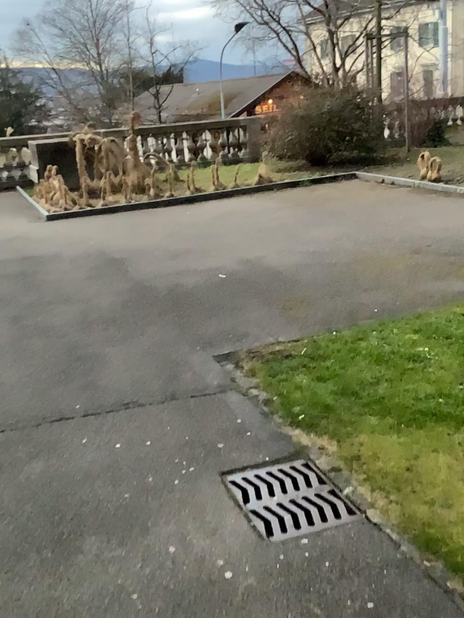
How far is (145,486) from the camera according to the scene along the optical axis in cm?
301

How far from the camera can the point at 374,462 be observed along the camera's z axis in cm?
304

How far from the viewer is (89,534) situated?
8.84ft

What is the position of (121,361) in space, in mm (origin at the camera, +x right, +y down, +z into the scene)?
(-665, 316, 4432)

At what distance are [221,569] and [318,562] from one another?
32cm

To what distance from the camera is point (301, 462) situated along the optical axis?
313cm

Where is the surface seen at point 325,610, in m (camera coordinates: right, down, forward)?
(0.28, 0.90, 2.23)

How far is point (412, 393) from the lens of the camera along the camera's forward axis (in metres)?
3.62

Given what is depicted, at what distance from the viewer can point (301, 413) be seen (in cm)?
358

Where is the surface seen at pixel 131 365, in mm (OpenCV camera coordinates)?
(-594, 332, 4370)

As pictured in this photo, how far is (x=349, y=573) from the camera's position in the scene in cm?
239

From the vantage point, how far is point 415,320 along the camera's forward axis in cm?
469

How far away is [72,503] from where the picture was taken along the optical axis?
9.52 feet
